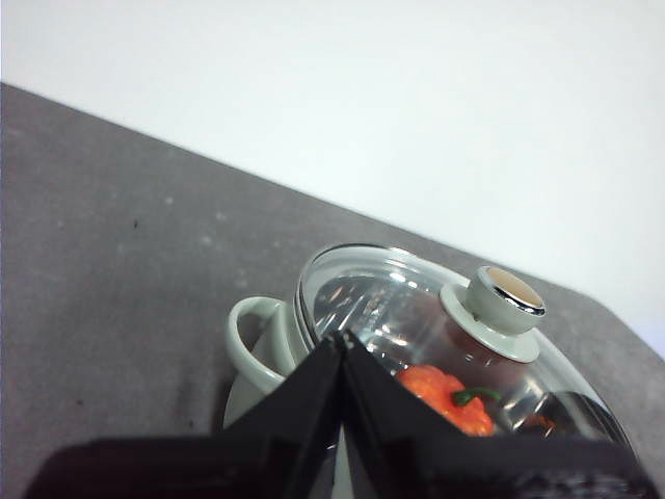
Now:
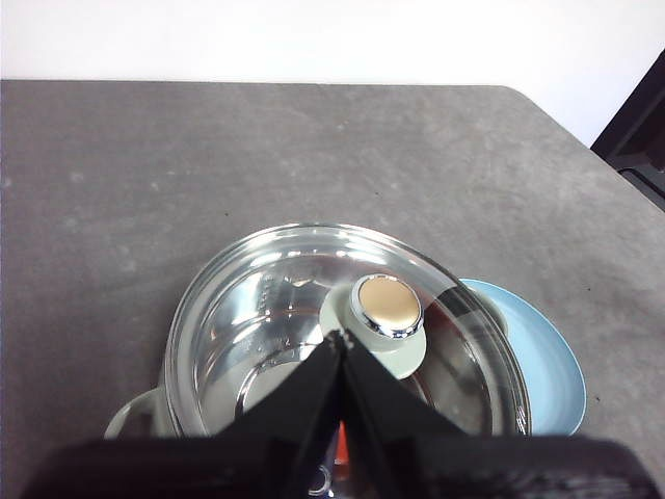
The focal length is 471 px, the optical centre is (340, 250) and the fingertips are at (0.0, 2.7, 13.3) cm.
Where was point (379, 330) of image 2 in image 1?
[506, 297]
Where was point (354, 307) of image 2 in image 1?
[485, 279]
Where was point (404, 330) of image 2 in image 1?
[527, 306]
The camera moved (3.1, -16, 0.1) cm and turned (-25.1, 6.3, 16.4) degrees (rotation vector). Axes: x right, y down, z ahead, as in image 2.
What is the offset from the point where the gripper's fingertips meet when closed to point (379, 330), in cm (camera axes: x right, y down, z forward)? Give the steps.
Match in image 1: (506, 297)
Lens distortion: small
With the camera's turn undone = (506, 297) rotated by (25.1, -6.3, -16.4) degrees = (436, 44)
Parallax in y = 44 - 330 = -286 px
Pixels from centre = 44 - 250 = -206 px
Depth = (focal length * move down - pixels from centre * move ahead) / parallax = (471 * (-16) - (-206) * 0.1) / (-286) = (-7536 - (-20.6)) / (-286) = -7515.4 / (-286) = 26.3 cm
Right of the camera = (x - centre x) * depth / focal length = (379 - 340) * 26.3 / 471 = 2.2 cm
Down from the camera = (y - centre y) * depth / focal length = (330 - 250) * 26.3 / 471 = 4.5 cm
From the fingertips = (right, down, depth) - fingertips = (2.2, 4.5, 26.3) - (0.0, 2.7, 13.3) = (2.2, 1.8, 13.0) cm
Between the fingers? no
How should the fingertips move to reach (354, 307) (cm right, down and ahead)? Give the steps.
Match in image 1: (485, 279)
Lens distortion: small
With the camera's turn undone = (485, 279) rotated by (25.1, -6.3, -16.4) degrees = (412, 30)
Parallax in y = 30 - 307 = -277 px
Pixels from centre = 30 - 250 = -220 px
Depth = (focal length * move down - pixels from centre * move ahead) / parallax = (471 * (-16) - (-220) * 0.1) / (-277) = (-7536 - (-22)) / (-277) = -7514 / (-277) = 27.1 cm
Right of the camera = (x - centre x) * depth / focal length = (354 - 340) * 27.1 / 471 = 0.8 cm
Down from the camera = (y - centre y) * depth / focal length = (307 - 250) * 27.1 / 471 = 3.3 cm
From the fingertips = (right, down, depth) - fingertips = (0.8, 3.3, 27.1) - (0.0, 2.7, 13.3) = (0.8, 0.6, 13.8) cm
Between the fingers? no
